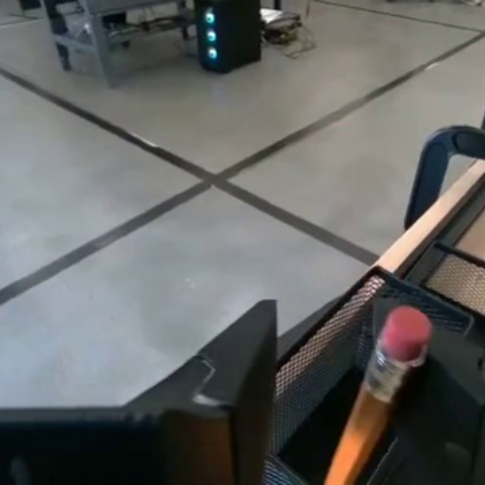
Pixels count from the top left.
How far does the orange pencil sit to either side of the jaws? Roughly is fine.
Right by 0.01 m.
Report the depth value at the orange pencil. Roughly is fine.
Approx. 0.08 m.
